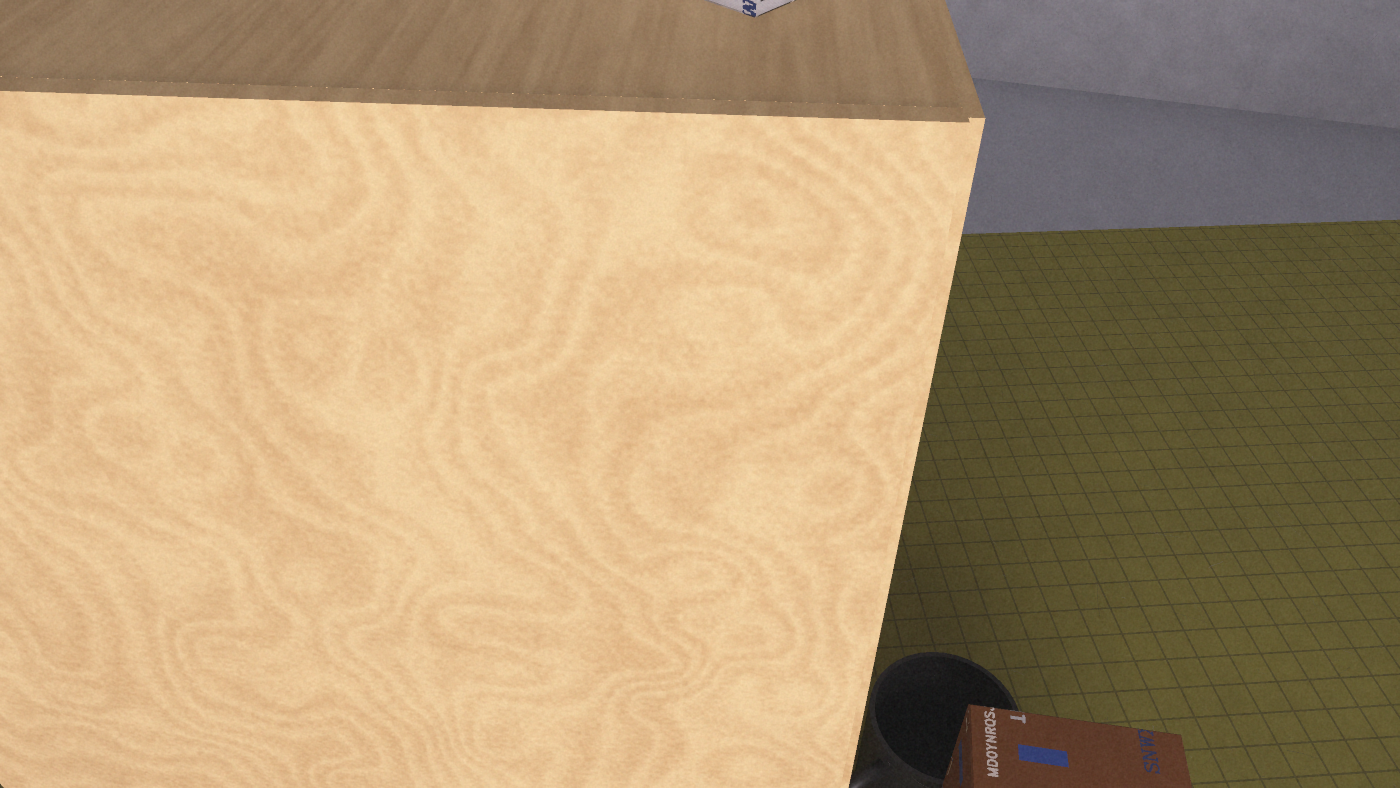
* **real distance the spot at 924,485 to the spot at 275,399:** 65.4 cm
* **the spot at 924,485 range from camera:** 83.6 cm
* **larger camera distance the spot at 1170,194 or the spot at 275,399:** the spot at 1170,194
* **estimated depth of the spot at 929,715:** 64.7 cm
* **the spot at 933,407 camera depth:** 90.8 cm
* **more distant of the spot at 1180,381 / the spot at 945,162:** the spot at 1180,381
